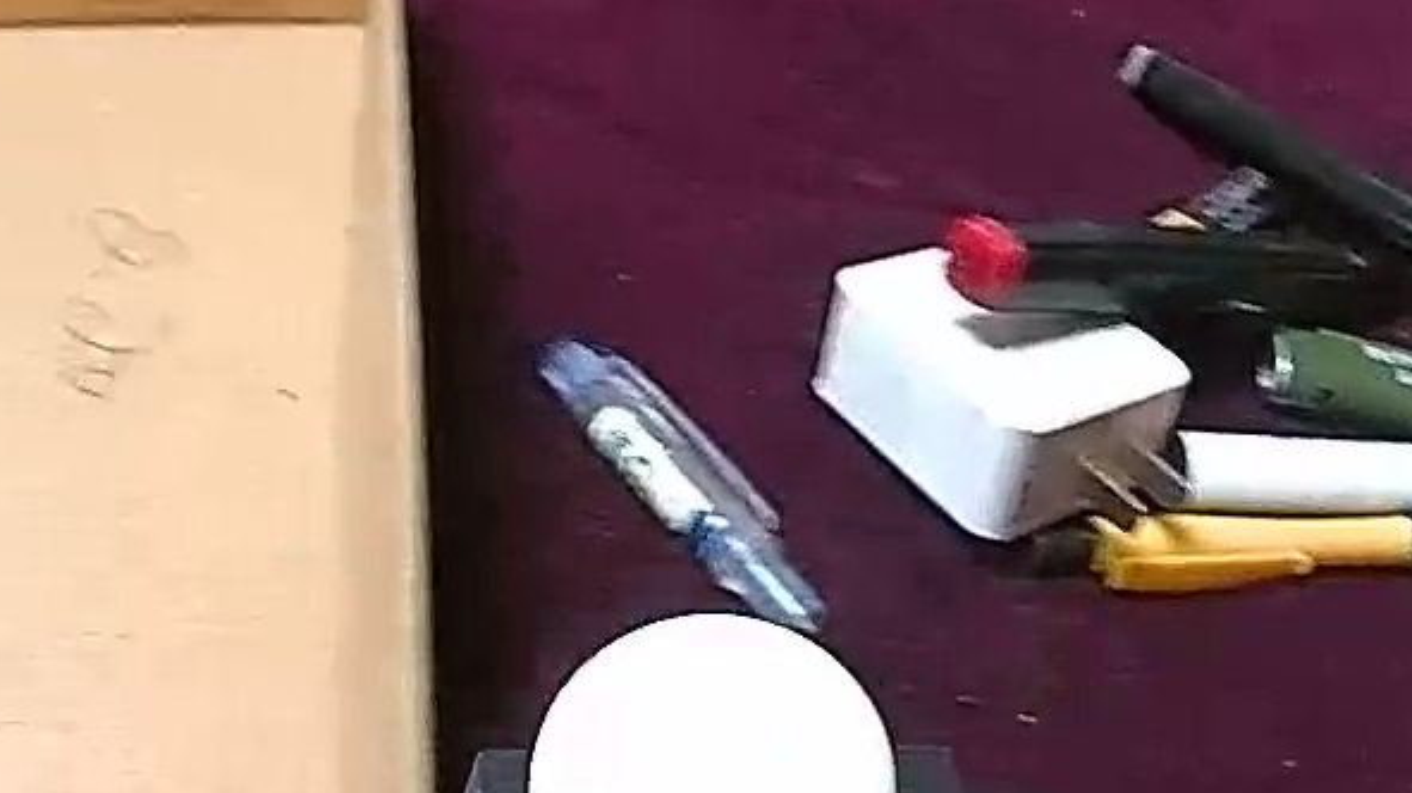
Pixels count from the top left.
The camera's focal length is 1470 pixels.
[request] Camera stays still; the white box located at <999, 414> moves. Right or left to be horizontally centred?
[reply] left
[request] Is the width of the white box located at <999, 414> under 8 cm?
[reply] yes
